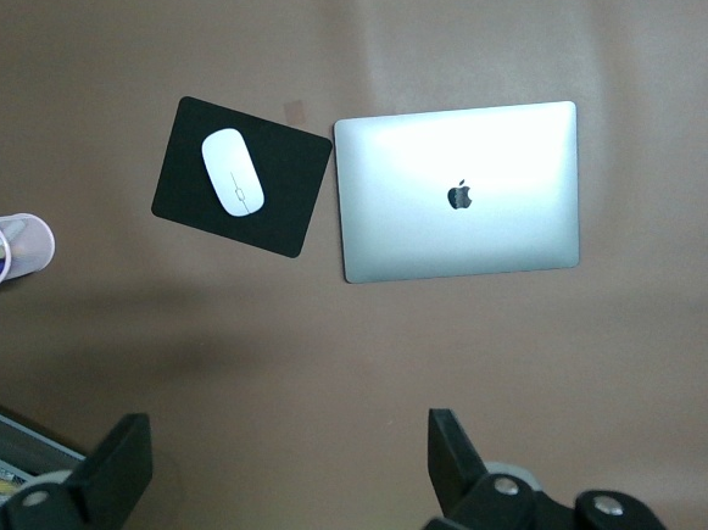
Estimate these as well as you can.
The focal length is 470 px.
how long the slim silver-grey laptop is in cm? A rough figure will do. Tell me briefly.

Around 30 centimeters long.

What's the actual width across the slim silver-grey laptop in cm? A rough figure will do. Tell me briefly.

About 21 centimeters across.

